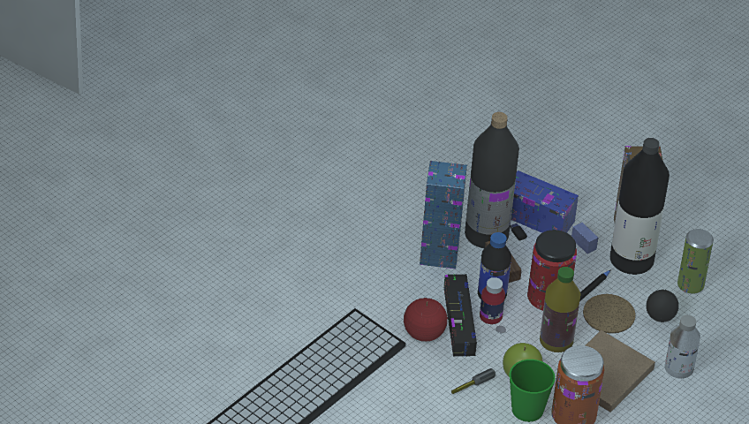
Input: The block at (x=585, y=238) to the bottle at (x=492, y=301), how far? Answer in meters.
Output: About 0.28 metres.
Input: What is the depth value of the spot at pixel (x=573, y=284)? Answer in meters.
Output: Depth: 4.77 metres.
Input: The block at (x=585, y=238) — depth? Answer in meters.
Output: It's about 5.04 metres away.
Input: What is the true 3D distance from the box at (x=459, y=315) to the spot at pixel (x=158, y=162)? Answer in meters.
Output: Roughly 0.74 metres.
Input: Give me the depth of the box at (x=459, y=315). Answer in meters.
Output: Roughly 4.87 metres.
